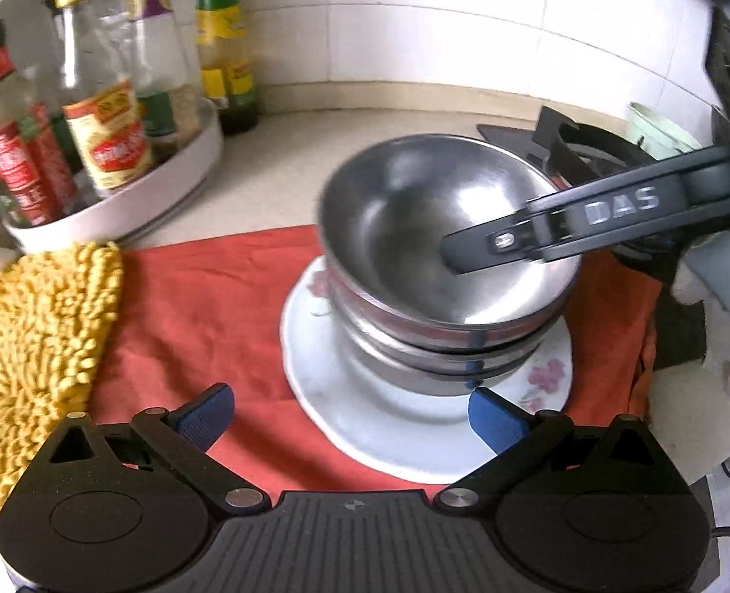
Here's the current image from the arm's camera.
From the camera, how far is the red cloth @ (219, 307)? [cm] ~25.3 cm.
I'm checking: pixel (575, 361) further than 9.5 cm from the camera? Yes.
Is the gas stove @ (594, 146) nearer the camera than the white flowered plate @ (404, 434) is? No.
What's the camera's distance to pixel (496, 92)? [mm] ~491 mm.
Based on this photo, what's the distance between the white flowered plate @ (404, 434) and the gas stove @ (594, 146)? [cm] ~46.7 cm.
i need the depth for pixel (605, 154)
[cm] ~40.4 cm.
